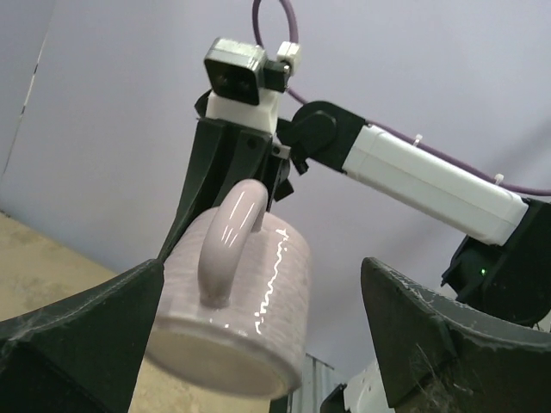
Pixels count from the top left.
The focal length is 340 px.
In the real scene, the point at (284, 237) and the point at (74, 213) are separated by 69.9 cm, point to point.
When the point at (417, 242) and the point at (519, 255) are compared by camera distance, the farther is the point at (417, 242).
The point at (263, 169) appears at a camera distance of 25.7 cm.
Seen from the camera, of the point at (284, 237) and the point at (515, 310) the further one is the point at (515, 310).
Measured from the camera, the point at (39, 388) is 7.1 cm away.
